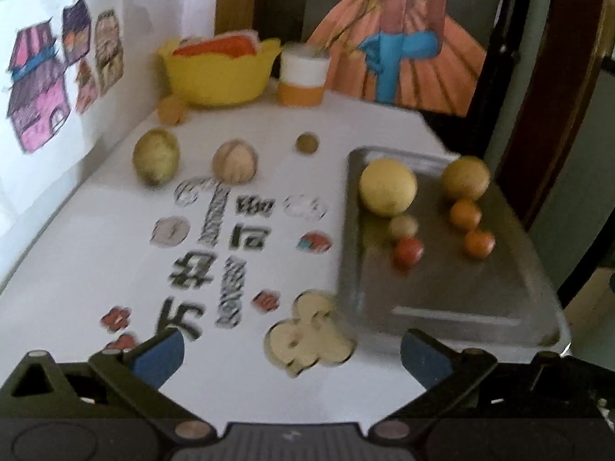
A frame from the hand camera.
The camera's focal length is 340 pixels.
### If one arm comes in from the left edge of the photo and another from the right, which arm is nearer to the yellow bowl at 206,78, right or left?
left

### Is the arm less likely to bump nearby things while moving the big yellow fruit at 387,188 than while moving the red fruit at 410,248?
no

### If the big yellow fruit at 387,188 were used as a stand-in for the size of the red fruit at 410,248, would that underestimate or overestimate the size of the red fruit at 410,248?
overestimate

